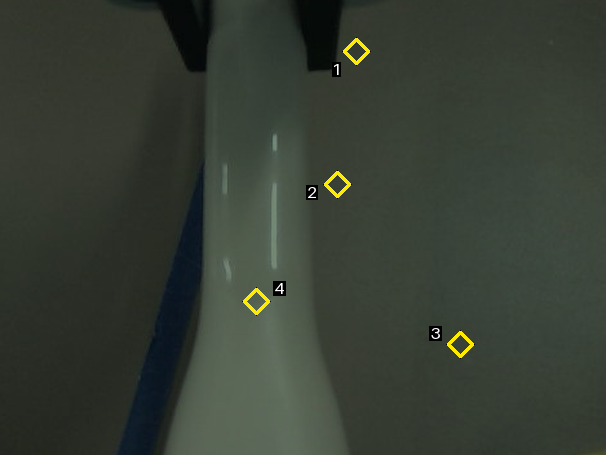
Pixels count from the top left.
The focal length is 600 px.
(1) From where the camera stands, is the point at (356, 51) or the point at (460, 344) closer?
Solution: the point at (460, 344)
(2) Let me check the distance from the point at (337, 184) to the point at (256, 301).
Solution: roughly 77 millimetres
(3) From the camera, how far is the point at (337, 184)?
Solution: roughly 196 millimetres
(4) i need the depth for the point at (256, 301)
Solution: roughly 129 millimetres
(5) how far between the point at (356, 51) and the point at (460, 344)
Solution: roughly 110 millimetres
